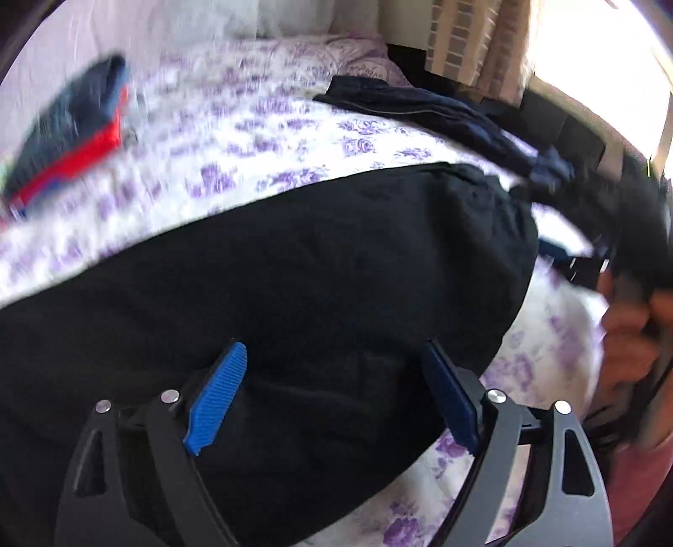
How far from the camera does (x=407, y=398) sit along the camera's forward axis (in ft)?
0.34

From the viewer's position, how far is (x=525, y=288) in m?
0.15

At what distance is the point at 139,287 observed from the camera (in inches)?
4.73

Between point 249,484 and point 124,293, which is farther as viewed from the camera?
point 124,293

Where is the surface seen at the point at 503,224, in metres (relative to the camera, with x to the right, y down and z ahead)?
(0.140, -0.044, 0.178)

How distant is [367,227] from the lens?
162 millimetres

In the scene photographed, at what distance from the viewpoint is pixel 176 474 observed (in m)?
0.04

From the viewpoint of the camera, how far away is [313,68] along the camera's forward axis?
50.8cm

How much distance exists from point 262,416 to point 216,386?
25 mm

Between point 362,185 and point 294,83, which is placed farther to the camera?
point 294,83

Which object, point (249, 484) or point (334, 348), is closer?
point (249, 484)

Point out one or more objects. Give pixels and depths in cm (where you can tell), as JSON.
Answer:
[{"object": "floral bedcover", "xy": [269, 139], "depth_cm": 26.9}, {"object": "curtain", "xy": [484, 42]}]

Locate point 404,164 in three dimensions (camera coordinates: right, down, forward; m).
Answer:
(0.077, -0.124, 0.257)

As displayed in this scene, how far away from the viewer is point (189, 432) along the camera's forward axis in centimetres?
5.5

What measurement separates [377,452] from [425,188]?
193mm

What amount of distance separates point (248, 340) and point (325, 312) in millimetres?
39

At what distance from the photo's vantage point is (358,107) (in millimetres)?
362

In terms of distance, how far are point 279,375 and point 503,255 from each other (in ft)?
0.53
